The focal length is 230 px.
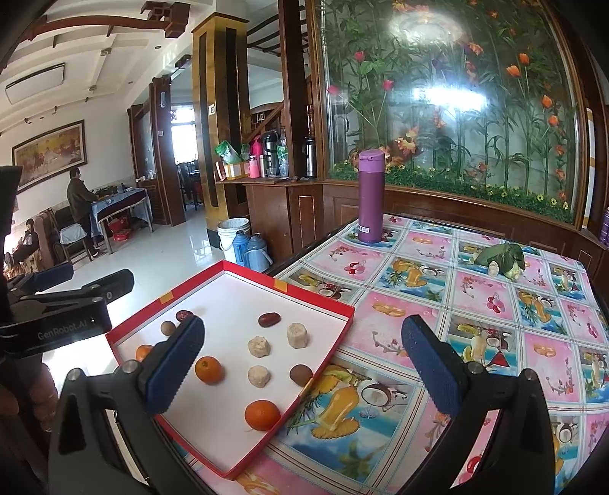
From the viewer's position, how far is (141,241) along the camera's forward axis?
2.854m

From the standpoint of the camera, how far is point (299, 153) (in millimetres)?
1610

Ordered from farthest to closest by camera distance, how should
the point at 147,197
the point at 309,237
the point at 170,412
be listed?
the point at 147,197 > the point at 309,237 > the point at 170,412

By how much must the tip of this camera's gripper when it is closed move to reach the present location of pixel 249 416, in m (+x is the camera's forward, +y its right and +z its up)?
(0.041, -0.048, -0.113)

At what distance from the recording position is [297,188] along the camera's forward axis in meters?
1.550

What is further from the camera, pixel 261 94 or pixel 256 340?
pixel 261 94

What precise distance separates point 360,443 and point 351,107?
62.80 inches

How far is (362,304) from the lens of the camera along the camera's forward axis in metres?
0.356

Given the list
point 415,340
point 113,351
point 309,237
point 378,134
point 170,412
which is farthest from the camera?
point 309,237

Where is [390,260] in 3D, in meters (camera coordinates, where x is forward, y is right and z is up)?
(0.475, 0.189, -0.020)

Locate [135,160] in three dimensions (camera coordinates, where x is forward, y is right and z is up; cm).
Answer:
(357.0, -333.4, 181.6)

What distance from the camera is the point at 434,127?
104.9 centimetres

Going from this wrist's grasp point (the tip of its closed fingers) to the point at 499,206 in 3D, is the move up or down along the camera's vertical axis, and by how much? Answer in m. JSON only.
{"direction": "up", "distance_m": 0.279}

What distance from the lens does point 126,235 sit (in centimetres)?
302.2

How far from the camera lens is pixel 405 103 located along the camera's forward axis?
107.6cm

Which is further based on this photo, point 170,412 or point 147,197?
point 147,197

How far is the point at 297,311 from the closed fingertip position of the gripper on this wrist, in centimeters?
21.4

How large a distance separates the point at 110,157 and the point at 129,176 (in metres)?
0.622

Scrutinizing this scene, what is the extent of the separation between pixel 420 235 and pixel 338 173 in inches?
41.95

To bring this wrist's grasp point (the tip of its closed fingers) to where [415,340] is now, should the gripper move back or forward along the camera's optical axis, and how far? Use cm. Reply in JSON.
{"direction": "back", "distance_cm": 3.8}

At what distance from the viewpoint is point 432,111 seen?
39.76 inches

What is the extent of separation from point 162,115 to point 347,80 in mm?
2991

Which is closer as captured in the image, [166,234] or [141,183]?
[166,234]

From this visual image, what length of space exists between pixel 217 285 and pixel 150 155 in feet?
14.069

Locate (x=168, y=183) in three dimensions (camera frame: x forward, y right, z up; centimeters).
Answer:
(314.4, -209.6, 106.3)

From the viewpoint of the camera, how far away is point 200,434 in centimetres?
16.2

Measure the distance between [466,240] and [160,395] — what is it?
0.666 metres
